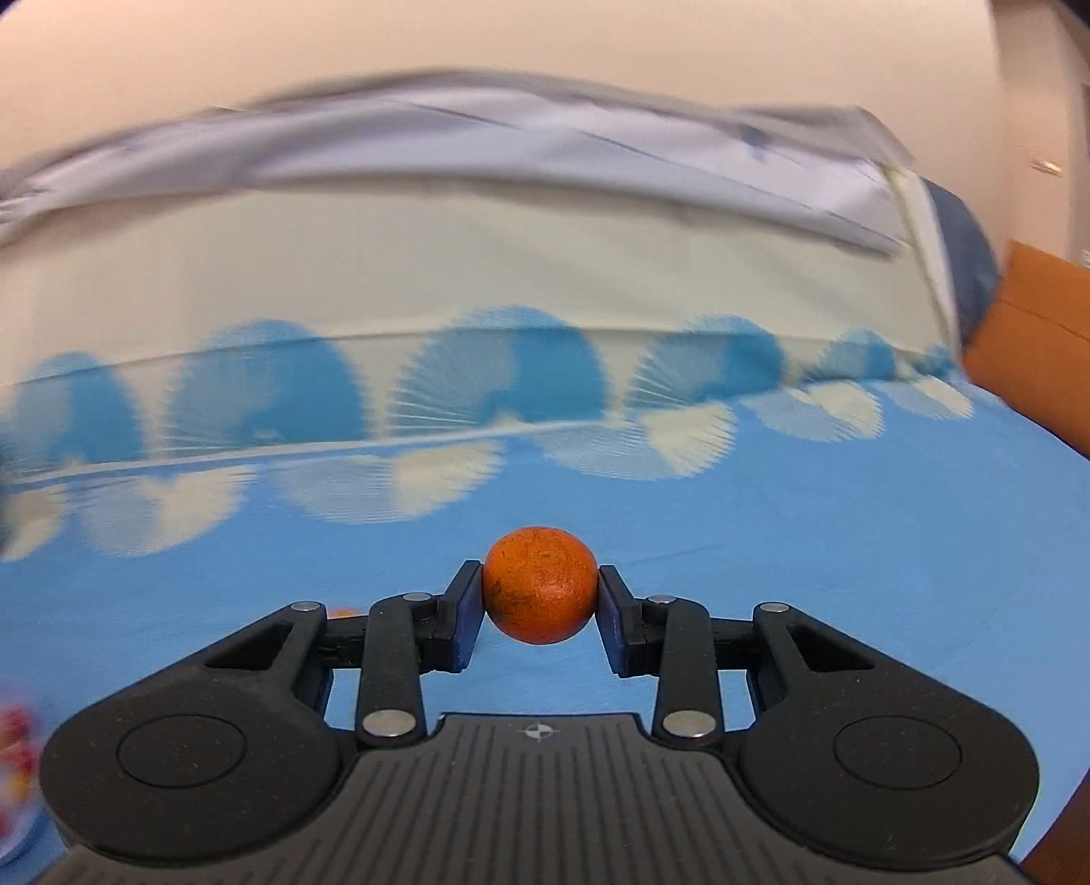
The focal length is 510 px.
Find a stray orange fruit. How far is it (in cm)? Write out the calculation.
Location: (539, 585)
Edges: (539, 527), (539, 644)
Span in the image = 644 − 527 = 117 px
Actual span ≈ 3.0 cm
Depth = focal length × actual span / span in the image = 510 × 3.0 / 117 = 13.1 cm
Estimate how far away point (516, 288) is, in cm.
58.3
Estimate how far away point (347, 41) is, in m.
0.508
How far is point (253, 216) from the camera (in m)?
0.472
